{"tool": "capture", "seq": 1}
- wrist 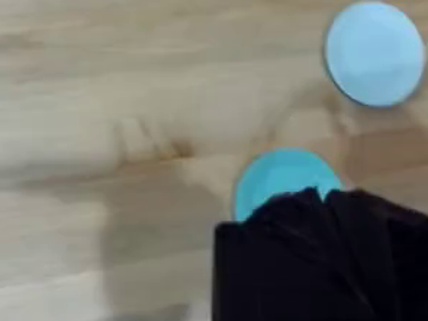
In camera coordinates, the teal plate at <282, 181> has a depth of 21.0 inches.
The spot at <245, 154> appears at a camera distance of 20.9 inches.
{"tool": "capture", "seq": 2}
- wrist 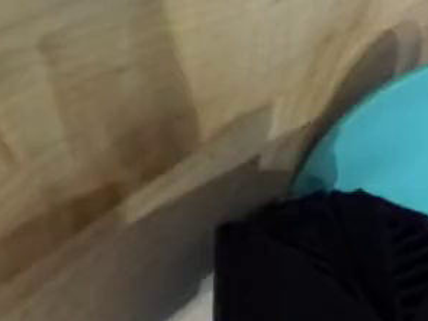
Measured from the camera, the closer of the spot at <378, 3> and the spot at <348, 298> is the spot at <348, 298>.
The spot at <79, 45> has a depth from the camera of 3.5 inches.
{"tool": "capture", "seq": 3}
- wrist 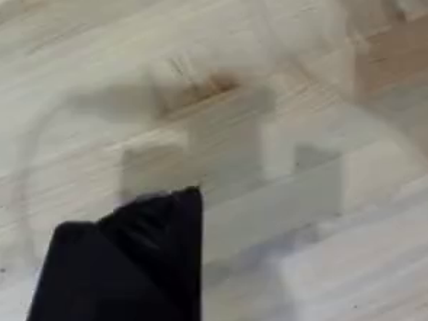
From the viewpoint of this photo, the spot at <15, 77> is 17.8 inches away.
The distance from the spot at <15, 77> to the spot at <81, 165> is 3.7 inches.
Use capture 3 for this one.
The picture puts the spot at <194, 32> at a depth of 18.3 inches.
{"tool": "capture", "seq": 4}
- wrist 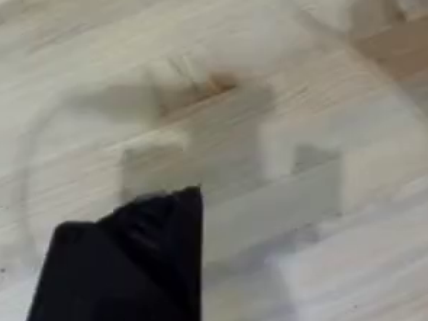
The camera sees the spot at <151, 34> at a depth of 18.2 inches.
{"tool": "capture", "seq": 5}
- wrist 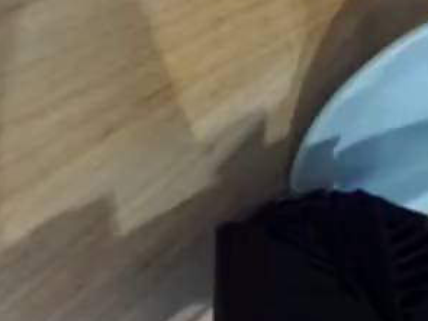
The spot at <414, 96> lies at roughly 7.3 inches from the camera.
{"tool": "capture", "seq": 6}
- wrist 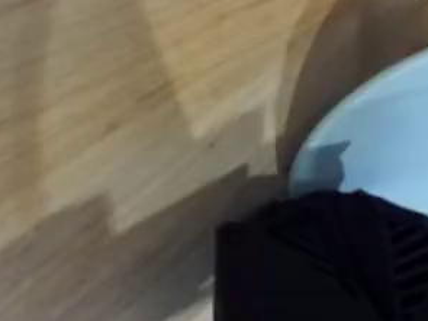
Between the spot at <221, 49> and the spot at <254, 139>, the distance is 1.5 inches.
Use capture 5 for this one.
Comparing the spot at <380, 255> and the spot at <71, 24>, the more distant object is the spot at <380, 255>.
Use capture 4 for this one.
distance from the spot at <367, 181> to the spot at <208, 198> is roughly 5.8 inches
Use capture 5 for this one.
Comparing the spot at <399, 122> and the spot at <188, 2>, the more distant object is the spot at <399, 122>.
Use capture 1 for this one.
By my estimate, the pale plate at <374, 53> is 22.5 inches from the camera.
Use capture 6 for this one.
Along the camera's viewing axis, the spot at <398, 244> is 6.3 inches out.
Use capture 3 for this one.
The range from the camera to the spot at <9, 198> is 17.9 inches.
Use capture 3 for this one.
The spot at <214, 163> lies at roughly 18.5 inches from the camera.
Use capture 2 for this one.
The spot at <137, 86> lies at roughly 4.1 inches from the camera.
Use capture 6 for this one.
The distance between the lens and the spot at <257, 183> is 7.0 inches.
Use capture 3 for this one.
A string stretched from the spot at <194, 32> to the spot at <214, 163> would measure 4.6 inches.
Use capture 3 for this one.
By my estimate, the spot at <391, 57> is 19.0 inches from the camera.
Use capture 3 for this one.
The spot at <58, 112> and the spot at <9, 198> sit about 3.4 inches from each other.
